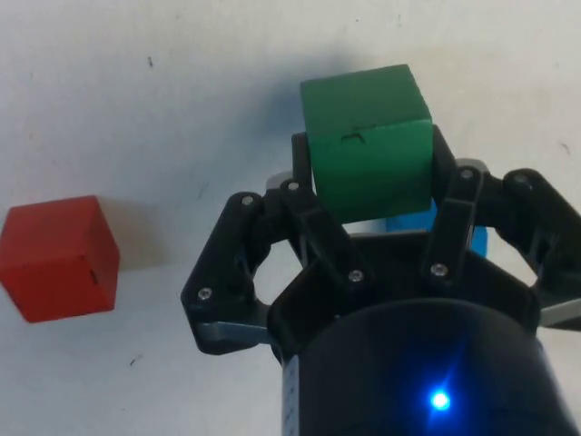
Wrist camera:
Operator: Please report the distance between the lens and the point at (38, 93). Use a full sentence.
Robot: The camera sees the point at (38, 93) at a depth of 11.0 inches.
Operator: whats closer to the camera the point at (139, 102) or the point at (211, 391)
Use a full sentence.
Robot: Out of the point at (139, 102) and the point at (211, 391), closest to the camera is the point at (139, 102).
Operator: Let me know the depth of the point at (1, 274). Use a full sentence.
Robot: Relative to the camera, the point at (1, 274) sits at a depth of 11.5 inches.
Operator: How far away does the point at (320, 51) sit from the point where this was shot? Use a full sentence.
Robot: The depth of the point at (320, 51) is 11.2 inches.
